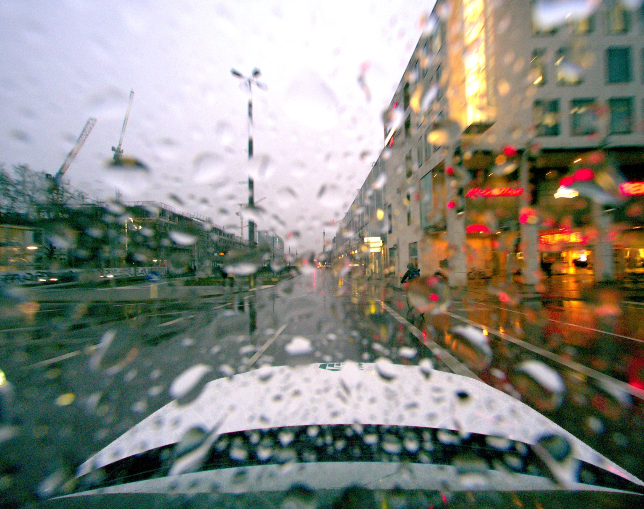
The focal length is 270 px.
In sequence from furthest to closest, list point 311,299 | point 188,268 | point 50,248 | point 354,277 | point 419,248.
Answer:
point 50,248
point 354,277
point 419,248
point 188,268
point 311,299

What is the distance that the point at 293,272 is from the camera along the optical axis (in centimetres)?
4069

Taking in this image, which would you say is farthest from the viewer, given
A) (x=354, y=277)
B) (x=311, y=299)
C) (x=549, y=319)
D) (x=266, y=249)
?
(x=266, y=249)

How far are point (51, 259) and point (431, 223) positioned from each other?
80.2 metres

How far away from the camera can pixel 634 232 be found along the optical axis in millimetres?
22453

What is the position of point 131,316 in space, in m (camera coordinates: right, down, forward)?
(-8.39, 2.71, 12.33)

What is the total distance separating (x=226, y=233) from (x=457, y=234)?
89.6 feet

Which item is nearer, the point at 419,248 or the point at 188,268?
the point at 188,268

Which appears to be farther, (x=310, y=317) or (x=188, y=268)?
(x=188, y=268)

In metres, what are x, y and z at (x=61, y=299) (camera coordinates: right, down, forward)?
(-11.76, 2.02, 12.83)

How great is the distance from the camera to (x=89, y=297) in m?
11.7

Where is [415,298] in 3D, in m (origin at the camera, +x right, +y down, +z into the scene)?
(3.10, 1.43, 8.64)

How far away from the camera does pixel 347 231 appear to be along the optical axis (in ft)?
98.9

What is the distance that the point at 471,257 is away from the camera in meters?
23.8

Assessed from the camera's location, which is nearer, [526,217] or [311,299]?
[311,299]

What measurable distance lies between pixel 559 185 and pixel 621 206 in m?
5.27

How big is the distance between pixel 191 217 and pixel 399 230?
884 inches

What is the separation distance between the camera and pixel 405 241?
28.3 meters

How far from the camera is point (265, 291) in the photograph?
16775 millimetres

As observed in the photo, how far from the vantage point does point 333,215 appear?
30.0m

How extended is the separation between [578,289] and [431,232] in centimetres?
1068

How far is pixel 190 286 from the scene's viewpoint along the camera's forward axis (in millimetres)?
13463

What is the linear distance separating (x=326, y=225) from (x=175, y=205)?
18567 mm
